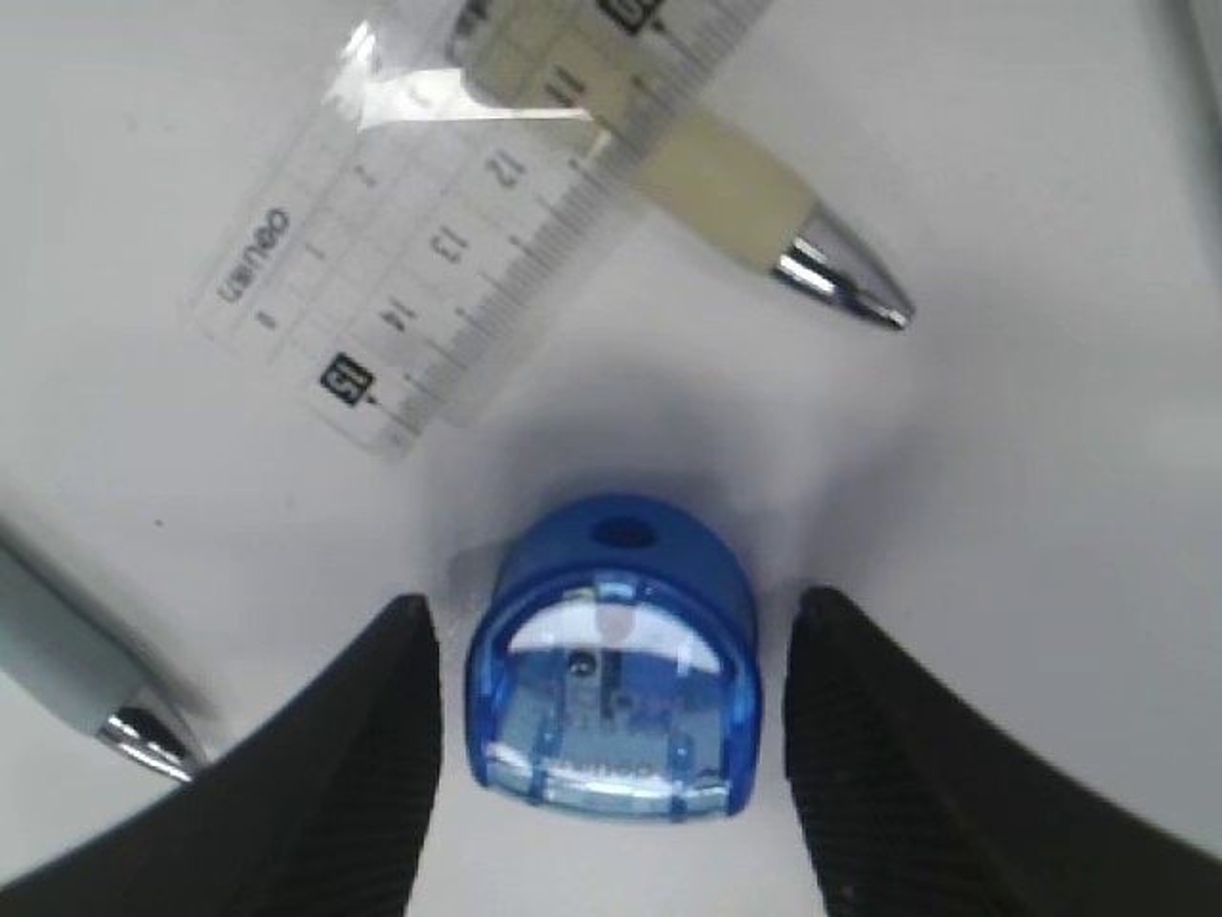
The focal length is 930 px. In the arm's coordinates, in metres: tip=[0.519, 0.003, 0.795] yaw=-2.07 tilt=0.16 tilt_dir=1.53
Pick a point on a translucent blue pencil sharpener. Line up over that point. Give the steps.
Translucent blue pencil sharpener: pixel (613, 673)
Going straight down, the gripper lands at: (605, 619)
Error right in the image: about 0.002 m
Error up in the image: about 0.000 m
Image right, in the arm's axes = (cos(yaw), sin(yaw)) = (cos(-2.07), sin(-2.07)) = (-0.479, -0.878)
Image up, in the arm's axes = (-sin(yaw), cos(yaw)) = (0.878, -0.479)
Move = error right * image right + error up * image up = 0.002 * (-0.479, -0.878) + 0.000 * (0.878, -0.479) = (-0.001, -0.002) m
Target = tip + move = (0.519, 0.003) + (-0.001, -0.002) = (0.518, 0.001) m
Distance to move = sqrt((-0.001)^2 + (-0.002)^2) = 0.002 m
Lined up to begin with (within 0.02 m)? 0.002 < 0.02, so yes
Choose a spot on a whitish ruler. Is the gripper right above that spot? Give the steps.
Whitish ruler: pixel (417, 218)
Going straight down, the gripper lands at: (605, 619)
Error right in the image: about -0.020 m
Error up in the image: about 0.052 m
Image right, in the arm's axes = (cos(yaw), sin(yaw)) = (cos(-2.07), sin(-2.07)) = (-0.479, -0.878)
Image up, in the arm's axes = (-sin(yaw), cos(yaw)) = (0.878, -0.479)
Move = error right * image right + error up * image up = -0.020 * (-0.479, -0.878) + 0.052 * (0.878, -0.479) = (0.055, -0.007) m
Target = tip + move = (0.519, 0.003) + (0.055, -0.007) = (0.574, -0.004) m
Distance to move = sqrt(0.055^2 + (-0.007)^2) = 0.055 m
Lined up (within 0.02 m)? 0.055 >= 0.02, so no
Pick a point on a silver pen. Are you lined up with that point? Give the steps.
Silver pen: pixel (69, 667)
Going straight down, the gripper lands at: (605, 619)
Error right in the image: about -0.074 m
Error up in the image: about -0.013 m
Image right, in the arm's axes = (cos(yaw), sin(yaw)) = (cos(-2.07), sin(-2.07)) = (-0.479, -0.878)
Image up, in the arm's axes = (-sin(yaw), cos(yaw)) = (0.878, -0.479)
Move = error right * image right + error up * image up = -0.074 * (-0.479, -0.878) + (-0.013) * (0.878, -0.479) = (0.024, 0.071) m
Target = tip + move = (0.519, 0.003) + (0.024, 0.071) = (0.543, 0.074) m
Distance to move = sqrt(0.024^2 + 0.071^2) = 0.075 m
Lined up (within 0.02 m)? 0.075 >= 0.02, so no
